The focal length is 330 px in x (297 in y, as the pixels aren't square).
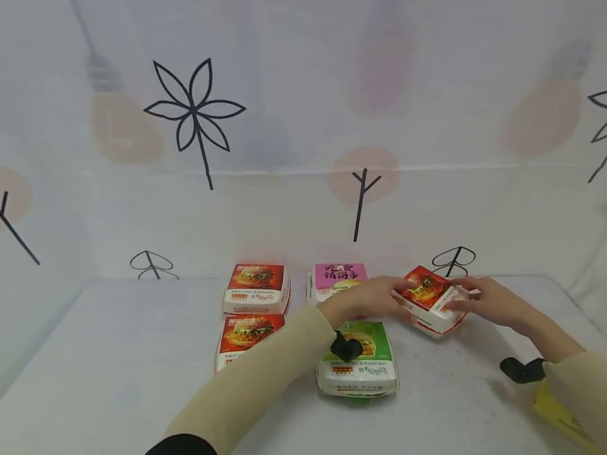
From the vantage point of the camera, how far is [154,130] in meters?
0.483

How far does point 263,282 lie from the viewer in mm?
609

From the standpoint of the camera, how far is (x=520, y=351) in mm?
542

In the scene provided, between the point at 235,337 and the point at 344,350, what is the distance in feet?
0.588

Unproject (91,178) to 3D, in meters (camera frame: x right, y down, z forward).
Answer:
(-0.347, -0.089, 0.526)

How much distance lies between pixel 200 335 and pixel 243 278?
5.63 inches

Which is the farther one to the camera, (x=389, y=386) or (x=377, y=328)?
(x=377, y=328)

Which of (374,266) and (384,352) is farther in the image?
(374,266)

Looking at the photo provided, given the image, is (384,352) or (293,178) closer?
(384,352)

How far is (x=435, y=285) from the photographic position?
0.595 m

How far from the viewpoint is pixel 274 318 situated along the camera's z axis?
0.535 meters

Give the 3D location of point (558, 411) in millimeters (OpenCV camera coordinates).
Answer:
(331, 265, 427)

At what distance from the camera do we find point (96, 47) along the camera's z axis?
405mm

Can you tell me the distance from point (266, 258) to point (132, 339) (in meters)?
0.296

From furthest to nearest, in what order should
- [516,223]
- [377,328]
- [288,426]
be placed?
1. [516,223]
2. [377,328]
3. [288,426]

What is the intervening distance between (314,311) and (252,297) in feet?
0.630

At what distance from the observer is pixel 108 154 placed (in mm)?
502

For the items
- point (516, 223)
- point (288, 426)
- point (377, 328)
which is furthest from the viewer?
point (516, 223)

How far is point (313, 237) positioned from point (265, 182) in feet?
0.507

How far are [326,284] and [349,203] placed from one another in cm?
17.0

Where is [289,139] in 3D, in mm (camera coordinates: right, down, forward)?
(-21, -150, 501)

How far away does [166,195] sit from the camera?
22.19 inches

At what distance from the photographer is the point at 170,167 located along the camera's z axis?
527 mm
